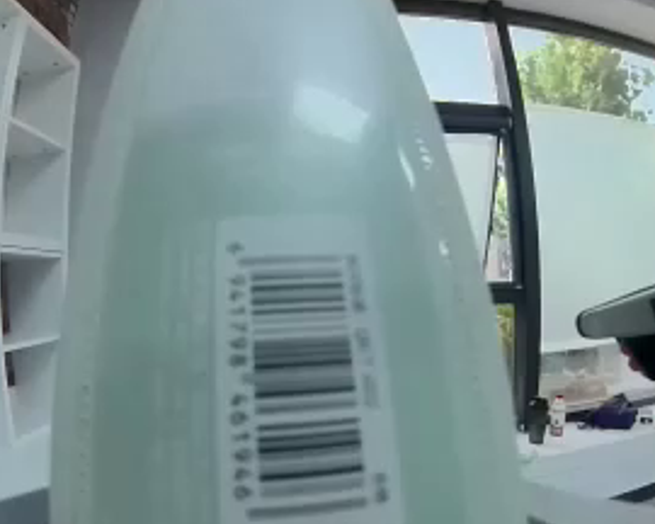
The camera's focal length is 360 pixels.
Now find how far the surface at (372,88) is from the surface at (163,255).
The surface at (372,88) lies at a distance from the surface at (163,255) of about 6.9 cm.
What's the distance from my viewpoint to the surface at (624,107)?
Looking through the camera, the surface at (624,107) is about 178.7 cm away.
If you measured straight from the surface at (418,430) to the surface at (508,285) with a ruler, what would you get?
The distance from the surface at (418,430) to the surface at (508,285) is 181.9 cm.
